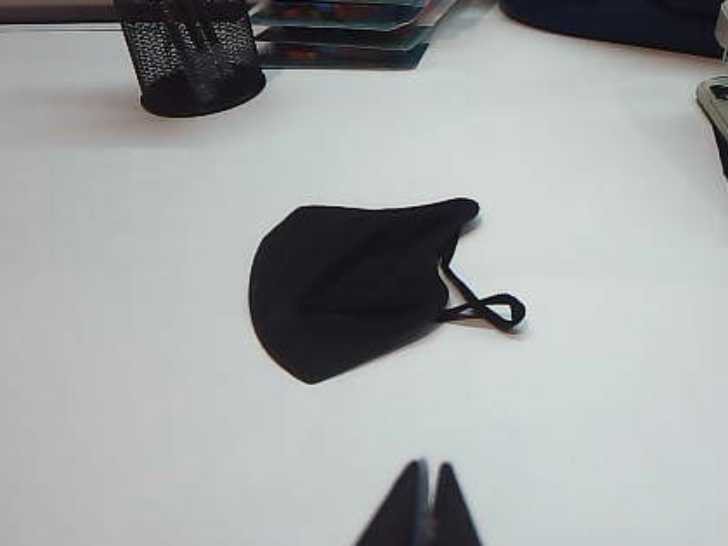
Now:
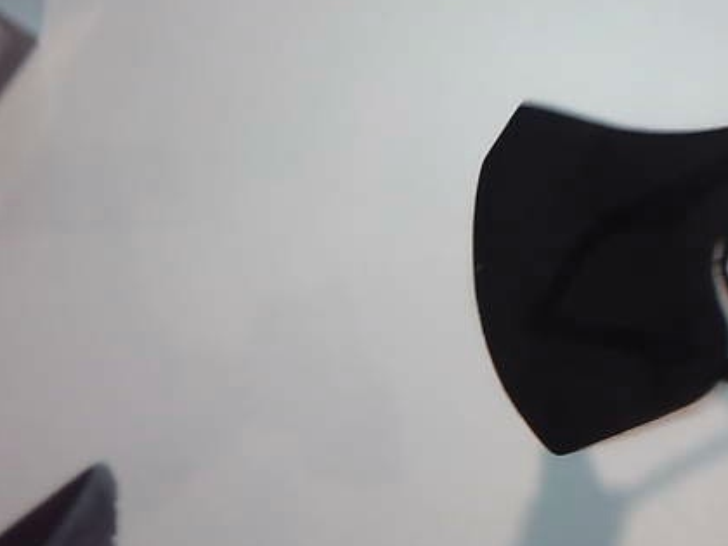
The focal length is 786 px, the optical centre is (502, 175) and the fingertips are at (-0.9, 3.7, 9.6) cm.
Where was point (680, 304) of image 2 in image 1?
[411, 286]
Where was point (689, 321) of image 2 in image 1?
[417, 293]
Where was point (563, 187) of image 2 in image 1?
[327, 241]
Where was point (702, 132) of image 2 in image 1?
[429, 205]
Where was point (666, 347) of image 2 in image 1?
[400, 309]
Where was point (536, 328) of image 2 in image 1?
[298, 315]
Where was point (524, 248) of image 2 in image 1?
[293, 274]
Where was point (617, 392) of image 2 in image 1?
[361, 340]
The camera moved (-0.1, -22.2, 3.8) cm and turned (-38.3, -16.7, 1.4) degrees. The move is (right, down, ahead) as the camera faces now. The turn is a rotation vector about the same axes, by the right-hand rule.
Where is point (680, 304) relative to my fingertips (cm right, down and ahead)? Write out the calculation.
Same point in image 1: (411, 286)
Lens distortion: small
With the camera's turn undone = (411, 286) rotated by (38.3, 16.7, -1.4) degrees = (651, -291)
Shift in y = -291 - 304 = -595 px
Pixels from centre = -291 - 175 = -466 px
Depth = (focal length * move down - pixels from centre * move ahead) / shift = (786 * (-22.2) - (-466) * 3.8) / (-595) = (-17449.2 - (-1770.8)) / (-595) = -15678.4 / (-595) = 26.4 cm
Right of the camera = (x - centre x) * depth / focal length = (680 - 502) * 26.4 / 786 = 6.0 cm
Down from the camera = (y - centre y) * depth / focal length = (304 - 175) * 26.4 / 786 = 4.3 cm
From the fingertips = (right, down, depth) - fingertips = (6.0, 4.3, 26.4) - (-0.9, 3.7, 9.6) = (6.9, 0.6, 16.8) cm
Between the fingers? no
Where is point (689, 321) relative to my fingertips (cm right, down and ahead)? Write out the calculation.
Same point in image 1: (417, 293)
Lens distortion: small
With the camera's turn undone = (417, 293) rotated by (38.3, 16.7, -1.4) degrees = (658, -282)
Shift in y = -282 - 321 = -603 px
Pixels from centre = -282 - 175 = -457 px
Depth = (focal length * move down - pixels from centre * move ahead) / shift = (786 * (-22.2) - (-457) * 3.8) / (-603) = (-17449.2 - (-1736.6)) / (-603) = -15712.6 / (-603) = 26.1 cm
Right of the camera = (x - centre x) * depth / focal length = (689 - 502) * 26.1 / 786 = 6.2 cm
Down from the camera = (y - centre y) * depth / focal length = (321 - 175) * 26.1 / 786 = 4.8 cm
From the fingertips = (right, down, depth) - fingertips = (6.2, 4.8, 26.1) - (-0.9, 3.7, 9.6) = (7.1, 1.1, 16.5) cm
Between the fingers? no
